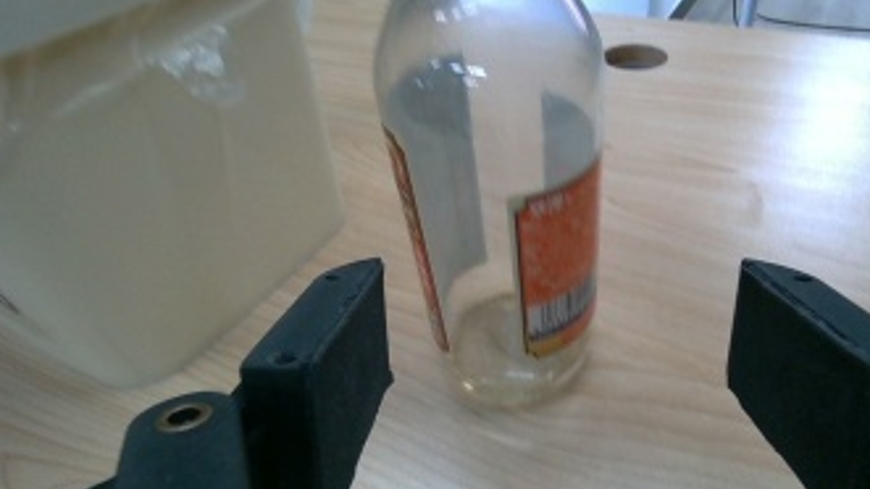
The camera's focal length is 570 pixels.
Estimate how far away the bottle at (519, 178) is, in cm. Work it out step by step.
Actual size ≈ 5.6 cm
Edges: (395, 178), (600, 178)
Size in the image = 600 - 395 = 205 px
Depth = focal length × actual size / size in the image = 570 × 5.6 / 205 = 15.6 cm
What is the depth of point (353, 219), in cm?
30.5
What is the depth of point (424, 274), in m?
0.179
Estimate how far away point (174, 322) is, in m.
0.227
